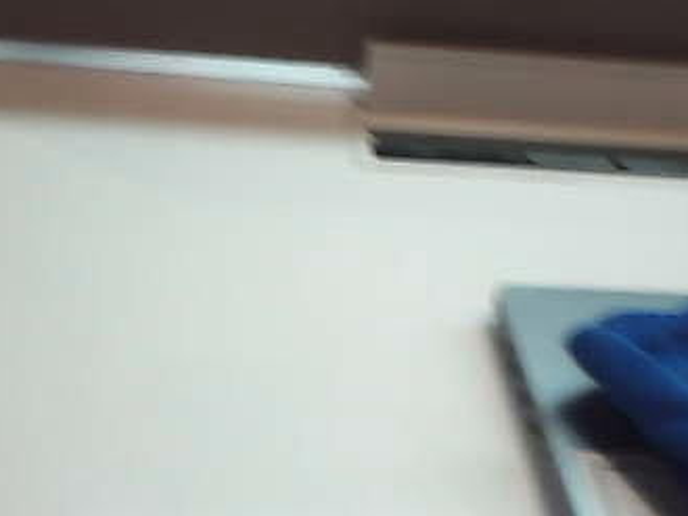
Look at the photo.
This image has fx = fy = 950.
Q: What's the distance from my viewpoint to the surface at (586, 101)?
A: 78.4 centimetres
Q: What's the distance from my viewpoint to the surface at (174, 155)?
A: 68.6 centimetres
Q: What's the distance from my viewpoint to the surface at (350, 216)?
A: 62.5 centimetres
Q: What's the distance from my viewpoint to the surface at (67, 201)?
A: 60.9 centimetres
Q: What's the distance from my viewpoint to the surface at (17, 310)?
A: 49.7 centimetres
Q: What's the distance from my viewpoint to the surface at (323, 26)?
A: 80.2 centimetres
